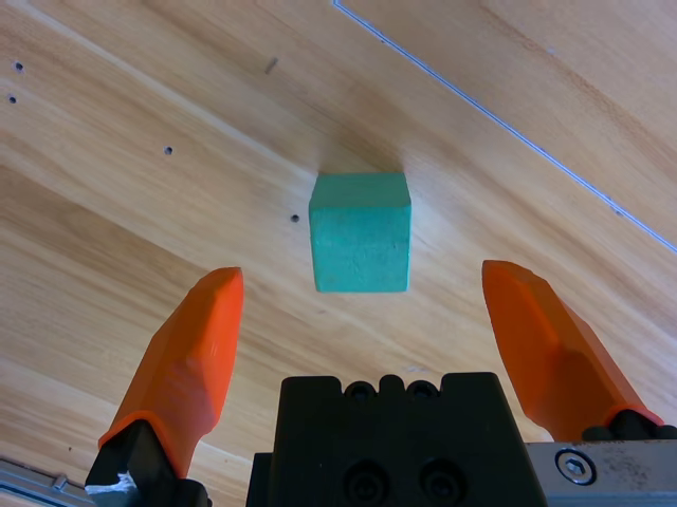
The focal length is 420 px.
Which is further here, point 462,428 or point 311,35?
point 311,35

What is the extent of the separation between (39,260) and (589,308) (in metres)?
0.305

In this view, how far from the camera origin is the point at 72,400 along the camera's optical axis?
286 mm

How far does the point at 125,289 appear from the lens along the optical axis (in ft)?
0.775

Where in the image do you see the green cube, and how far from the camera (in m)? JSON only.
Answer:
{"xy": [360, 232], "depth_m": 0.164}

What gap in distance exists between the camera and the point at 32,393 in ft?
0.934

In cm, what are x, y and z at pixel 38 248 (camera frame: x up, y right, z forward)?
(0.4, -16.3, 22.5)

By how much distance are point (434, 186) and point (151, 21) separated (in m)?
0.140

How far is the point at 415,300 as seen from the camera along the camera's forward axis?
0.229m

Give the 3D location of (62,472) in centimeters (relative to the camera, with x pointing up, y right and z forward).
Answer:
(-17.3, -22.0, 33.0)

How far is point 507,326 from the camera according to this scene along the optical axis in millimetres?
123

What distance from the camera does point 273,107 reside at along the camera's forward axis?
0.598ft

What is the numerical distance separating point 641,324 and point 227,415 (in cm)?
26.1

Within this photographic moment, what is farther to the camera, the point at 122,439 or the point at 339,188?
the point at 339,188

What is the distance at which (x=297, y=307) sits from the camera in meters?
0.236

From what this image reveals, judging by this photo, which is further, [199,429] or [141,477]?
[199,429]

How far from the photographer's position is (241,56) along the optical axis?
0.173 metres

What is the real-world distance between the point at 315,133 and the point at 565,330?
13.2 centimetres
